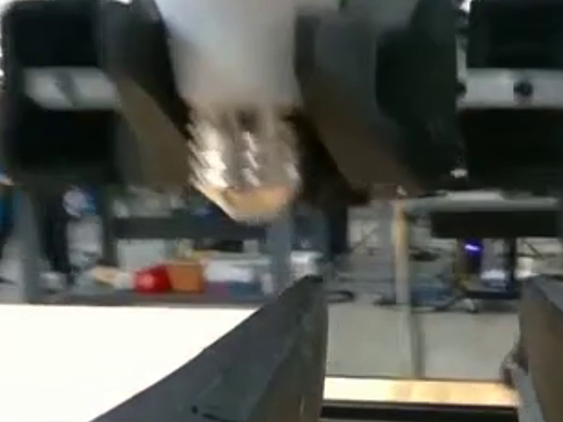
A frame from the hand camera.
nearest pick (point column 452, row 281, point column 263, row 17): Point column 263, row 17.
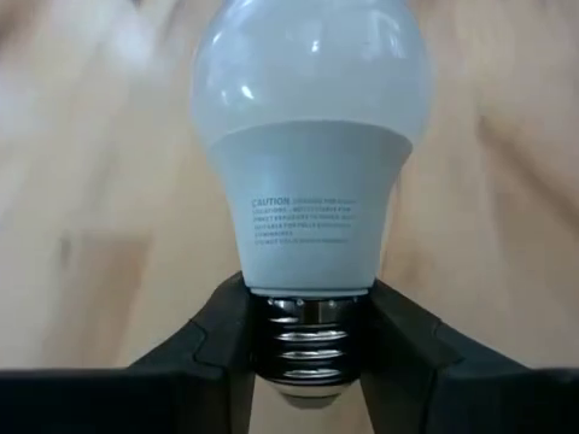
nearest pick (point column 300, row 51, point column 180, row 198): Point column 300, row 51.
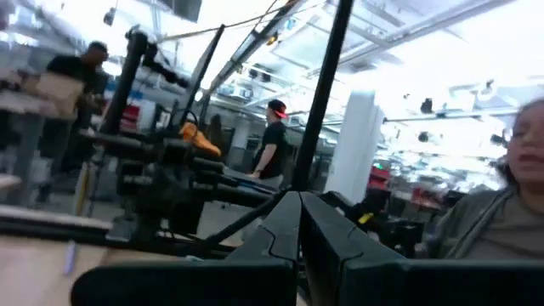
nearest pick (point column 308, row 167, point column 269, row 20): Point column 308, row 167.
